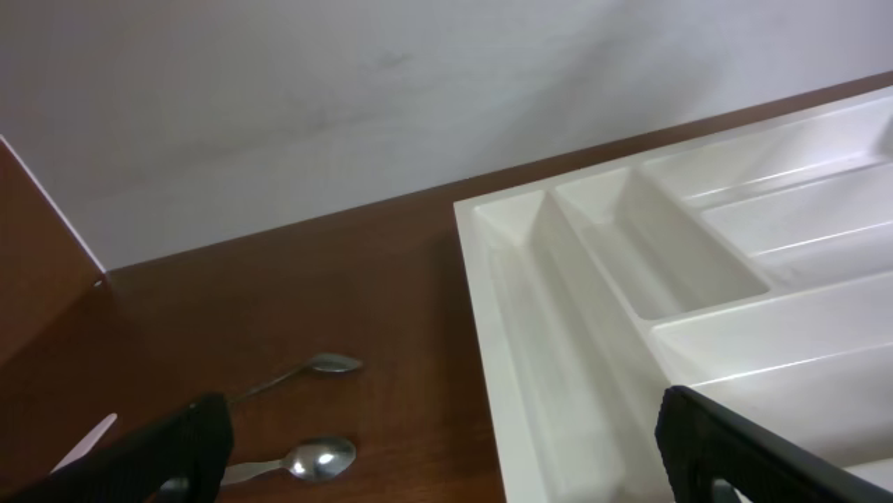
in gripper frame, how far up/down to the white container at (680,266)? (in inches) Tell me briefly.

Go 3.7 inches down.

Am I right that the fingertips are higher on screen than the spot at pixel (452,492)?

Yes.

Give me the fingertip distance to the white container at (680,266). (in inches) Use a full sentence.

The gap between the jaw tips and the white container at (680,266) is about 12.5 inches.

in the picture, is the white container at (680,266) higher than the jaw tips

Yes.

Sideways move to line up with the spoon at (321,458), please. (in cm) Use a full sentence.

Lining my fingers up with the spoon at (321,458) takes a sideways move of 7.9 centimetres to the left.

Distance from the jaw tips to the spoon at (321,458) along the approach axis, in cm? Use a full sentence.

The remaining forward travel before the fingers are even with the spoon at (321,458) is 12.5 centimetres.

